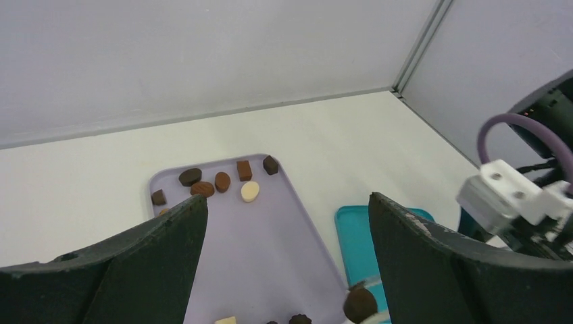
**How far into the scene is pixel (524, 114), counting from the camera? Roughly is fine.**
26 centimetres

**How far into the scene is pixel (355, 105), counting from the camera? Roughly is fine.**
74 centimetres

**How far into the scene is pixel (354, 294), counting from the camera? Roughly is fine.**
26 centimetres

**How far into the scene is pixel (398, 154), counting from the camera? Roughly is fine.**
64 centimetres

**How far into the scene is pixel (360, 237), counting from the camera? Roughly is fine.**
47 centimetres

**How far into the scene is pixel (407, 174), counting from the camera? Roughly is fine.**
60 centimetres

